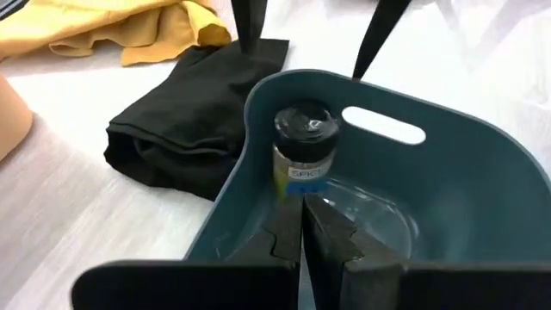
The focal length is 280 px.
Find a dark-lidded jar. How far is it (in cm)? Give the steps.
Pixel: (306, 125)
Opposite edges: (273, 149), (334, 149)
Span in the image = 334 - 273 = 61 px
True span: about 4.5 cm
Distance = focal length * true span / span in the image = 280 * 4.5 / 61 = 20.7 cm
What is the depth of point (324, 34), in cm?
39.1
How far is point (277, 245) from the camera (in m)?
0.064
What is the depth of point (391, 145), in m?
0.219
